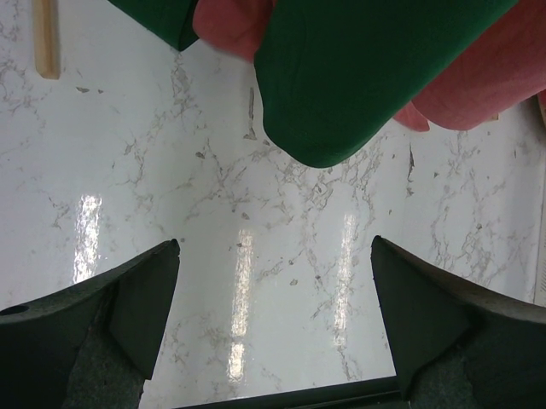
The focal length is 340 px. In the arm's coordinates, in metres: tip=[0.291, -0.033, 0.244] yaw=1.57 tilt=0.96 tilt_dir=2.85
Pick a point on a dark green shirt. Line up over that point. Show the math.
Dark green shirt: at (368, 77)
Spot straight below the gripper: (195, 226)
Offset right in the picture ≈ 0.044 m
Offset up in the picture ≈ 0.080 m
Picture right, in the arm's axes = (cos(yaw), sin(yaw)) = (cos(1.57), sin(1.57)) = (0.001, 1.000)
Picture up, in the arm's axes = (-sin(yaw), cos(yaw)) = (-1.000, 0.001)
Move = offset right × picture right + offset up × picture up = 0.044 × (0.001, 1.000) + 0.080 × (-1.000, 0.001) = (-0.080, 0.044) m
New position = tip + move = (0.291, -0.033) + (-0.080, 0.044) = (0.211, 0.011) m
Length of the move = √((-0.080)² + 0.044²) = 0.091 m
Already lined up (within 0.02 m)? 0.091 ≥ 0.02, so no
